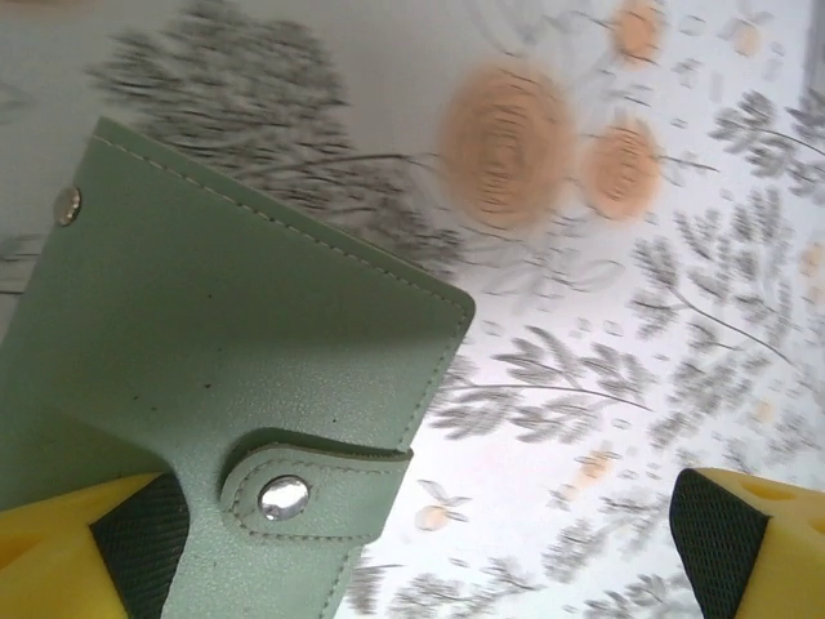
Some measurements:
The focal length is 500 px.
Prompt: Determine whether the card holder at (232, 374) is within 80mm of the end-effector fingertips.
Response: Yep.

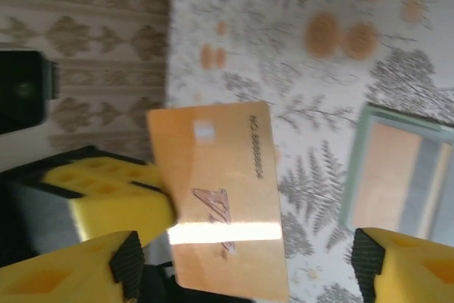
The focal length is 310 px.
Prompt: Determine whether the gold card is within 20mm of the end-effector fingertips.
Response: Nope.

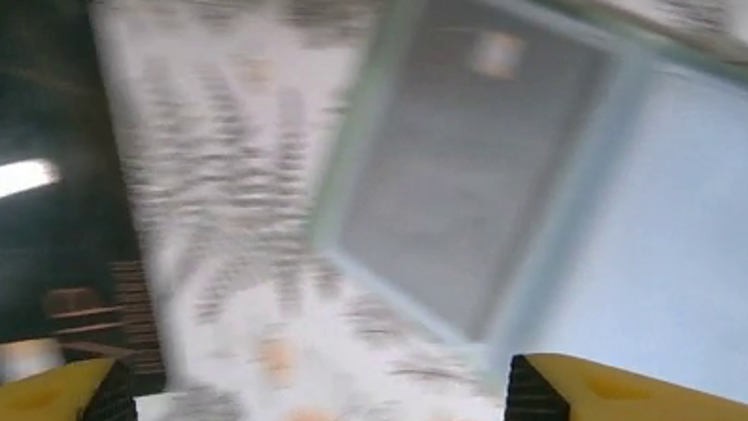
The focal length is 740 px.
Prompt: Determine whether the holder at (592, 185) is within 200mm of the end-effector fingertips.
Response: Yep.

